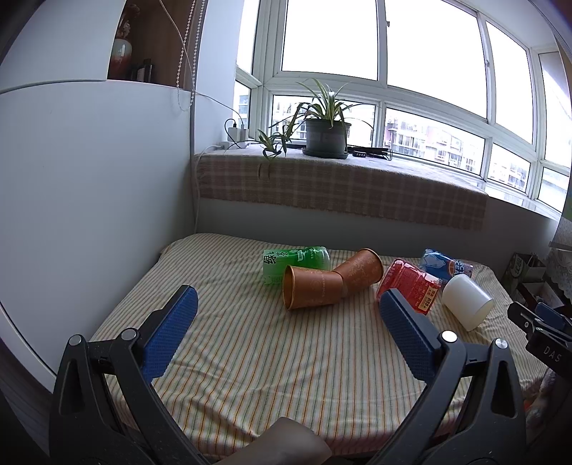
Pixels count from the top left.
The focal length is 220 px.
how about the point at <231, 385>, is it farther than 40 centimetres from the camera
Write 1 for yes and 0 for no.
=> 0
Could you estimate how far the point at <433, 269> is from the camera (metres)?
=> around 0.375 metres
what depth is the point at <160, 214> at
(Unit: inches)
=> around 19.5 inches
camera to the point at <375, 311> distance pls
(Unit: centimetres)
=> around 33.3 centimetres
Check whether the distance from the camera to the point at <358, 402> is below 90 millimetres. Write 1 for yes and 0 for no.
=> 0
